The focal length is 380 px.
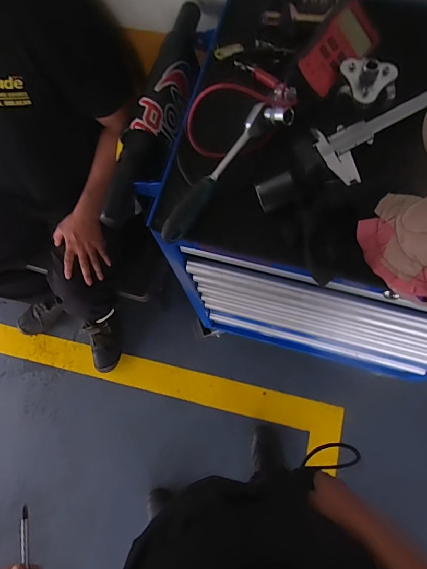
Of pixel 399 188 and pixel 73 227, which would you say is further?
pixel 73 227

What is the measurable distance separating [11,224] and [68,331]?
1.651 ft

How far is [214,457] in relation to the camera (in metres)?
1.38

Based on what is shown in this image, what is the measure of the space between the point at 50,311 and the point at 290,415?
0.97 m

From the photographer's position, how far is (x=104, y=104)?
0.82 meters

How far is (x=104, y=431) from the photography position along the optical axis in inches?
54.96

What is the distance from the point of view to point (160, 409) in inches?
55.34

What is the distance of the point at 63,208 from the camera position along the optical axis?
0.98 m

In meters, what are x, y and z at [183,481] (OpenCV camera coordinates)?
(-0.107, 0.699, 1.343)

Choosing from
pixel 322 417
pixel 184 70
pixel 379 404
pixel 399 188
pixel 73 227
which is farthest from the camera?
pixel 379 404

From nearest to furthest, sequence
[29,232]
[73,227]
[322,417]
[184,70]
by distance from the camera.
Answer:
[184,70] → [73,227] → [29,232] → [322,417]

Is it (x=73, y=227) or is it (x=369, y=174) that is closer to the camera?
(x=369, y=174)

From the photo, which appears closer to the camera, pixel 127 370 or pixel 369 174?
pixel 369 174

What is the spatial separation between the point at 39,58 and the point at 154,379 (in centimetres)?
106.0

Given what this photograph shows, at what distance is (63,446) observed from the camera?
1.40m

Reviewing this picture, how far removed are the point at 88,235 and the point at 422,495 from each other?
74.10 inches

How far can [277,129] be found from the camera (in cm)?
52.0

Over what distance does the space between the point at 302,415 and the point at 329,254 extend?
3.385 feet

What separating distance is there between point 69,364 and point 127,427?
0.33 metres

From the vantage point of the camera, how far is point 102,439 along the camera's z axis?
1393 millimetres

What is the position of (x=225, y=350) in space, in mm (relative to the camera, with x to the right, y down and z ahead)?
(47, 263, 1517)

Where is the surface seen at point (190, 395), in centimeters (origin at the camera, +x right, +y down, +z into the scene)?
(-8.5, 41.7, 142.4)

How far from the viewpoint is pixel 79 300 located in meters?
1.01
